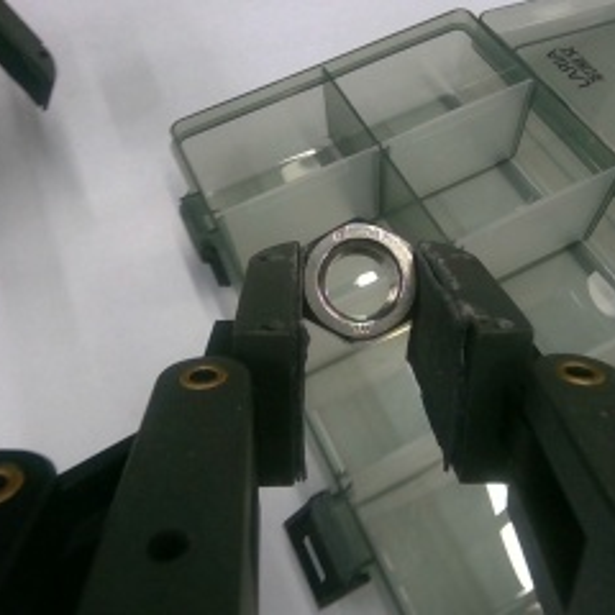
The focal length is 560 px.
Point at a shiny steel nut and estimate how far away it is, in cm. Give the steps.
Pixel: (354, 244)
Edges: (360, 224), (360, 339)
Span in the image = 339 - 224 = 115 px
Real span ≈ 2.0 cm
Depth = focal length · real span / span in the image = 560 · 2.0 / 115 = 9.7 cm
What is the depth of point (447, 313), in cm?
8.1
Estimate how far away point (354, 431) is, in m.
0.191
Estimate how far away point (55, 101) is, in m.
0.284
